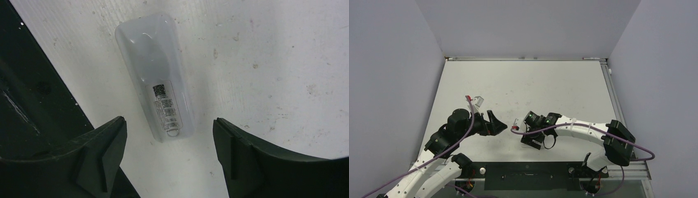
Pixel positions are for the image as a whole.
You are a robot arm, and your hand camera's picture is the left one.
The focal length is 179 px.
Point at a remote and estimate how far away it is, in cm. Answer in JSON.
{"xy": [154, 70], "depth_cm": 15.8}
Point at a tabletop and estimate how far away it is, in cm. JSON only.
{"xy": [267, 62], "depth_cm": 18.1}
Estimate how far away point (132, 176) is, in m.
0.256
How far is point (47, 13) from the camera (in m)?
0.153
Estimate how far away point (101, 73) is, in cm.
18.1
